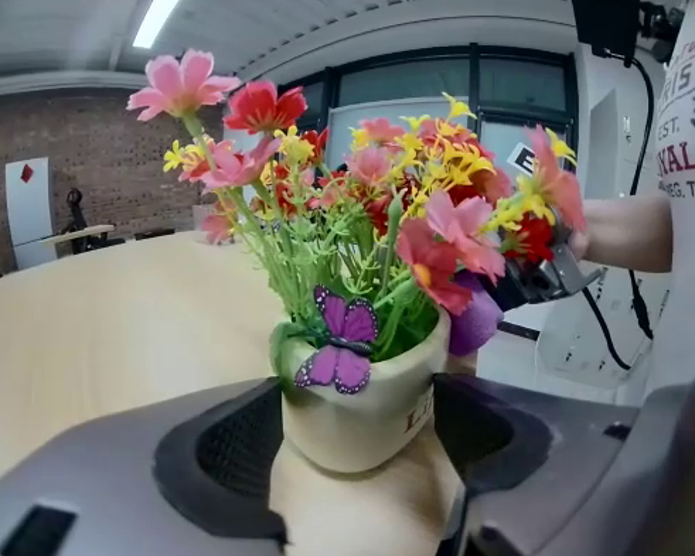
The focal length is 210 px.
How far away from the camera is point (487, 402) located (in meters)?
0.06

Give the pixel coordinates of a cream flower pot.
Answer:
(367, 416)

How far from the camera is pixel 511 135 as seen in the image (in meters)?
1.42

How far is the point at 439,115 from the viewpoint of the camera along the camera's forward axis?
1.70 meters

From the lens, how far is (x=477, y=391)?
69 millimetres

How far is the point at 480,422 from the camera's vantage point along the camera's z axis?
0.203ft

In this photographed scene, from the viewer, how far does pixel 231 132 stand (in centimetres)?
289.0

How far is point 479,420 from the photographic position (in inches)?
2.47
